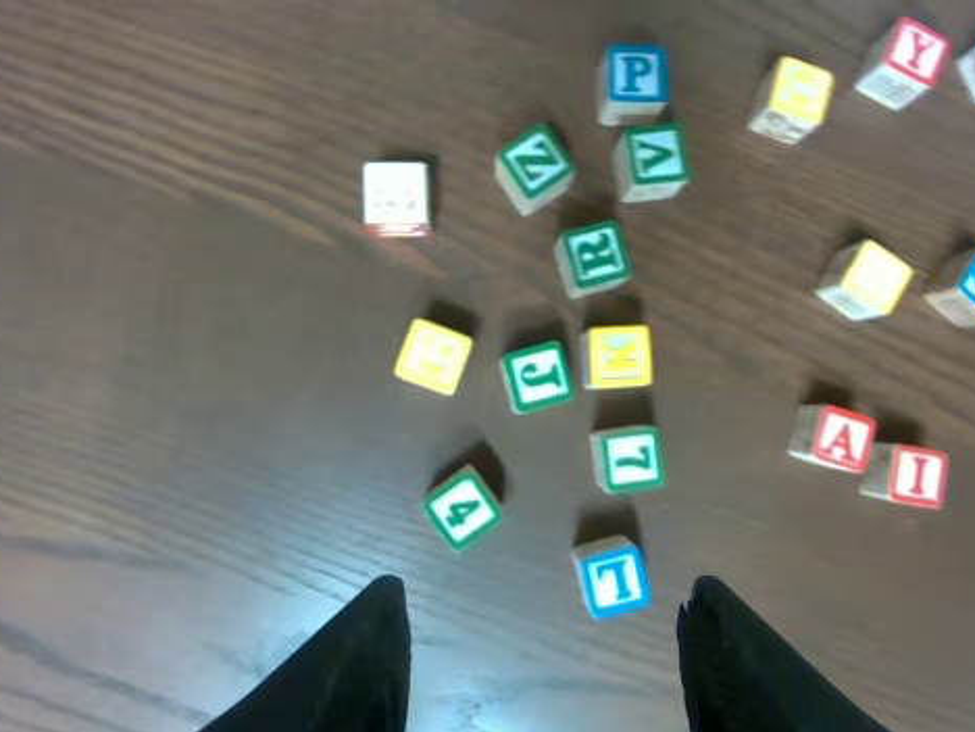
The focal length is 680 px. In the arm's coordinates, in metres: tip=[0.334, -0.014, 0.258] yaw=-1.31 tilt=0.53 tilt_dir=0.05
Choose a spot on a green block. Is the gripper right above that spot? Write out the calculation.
Green block: pixel (463, 509)
Going straight down, the gripper lands at: (478, 475)
Offset right in the image ≈ -0.007 m
Offset up in the image ≈ -0.017 m
Image right, in the arm's axes = (cos(yaw), sin(yaw)) = (cos(-1.31), sin(-1.31)) = (0.258, -0.966)
Image up, in the arm's axes = (-sin(yaw), cos(yaw)) = (0.966, 0.258)
Move = offset right · image right + offset up · image up = -0.007 · (0.258, -0.966) + (-0.017) · (0.966, 0.258) = (-0.018, 0.002) m
Target = tip + move = (0.334, -0.014) + (-0.018, 0.002) = (0.316, -0.012) m
Length of the move = √((-0.018)² + 0.002²) = 0.018 m
Lined up (within 0.02 m)? 0.018 < 0.02, so yes
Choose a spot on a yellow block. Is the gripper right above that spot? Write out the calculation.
Yellow block: pixel (436, 351)
Going straight down, the gripper lands at: (478, 475)
Offset right in the image ≈ -0.021 m
Offset up in the image ≈ 0.060 m
Image right, in the arm's axes = (cos(yaw), sin(yaw)) = (cos(-1.31), sin(-1.31)) = (0.258, -0.966)
Image up, in the arm's axes = (-sin(yaw), cos(yaw)) = (0.966, 0.258)
Move = offset right · image right + offset up · image up = -0.021 · (0.258, -0.966) + 0.060 · (0.966, 0.258) = (0.053, 0.036) m
Target = tip + move = (0.334, -0.014) + (0.053, 0.036) = (0.387, 0.022) m
Length of the move = √(0.053² + 0.036²) = 0.064 m
Lined up (within 0.02 m)? 0.064 ≥ 0.02, so no
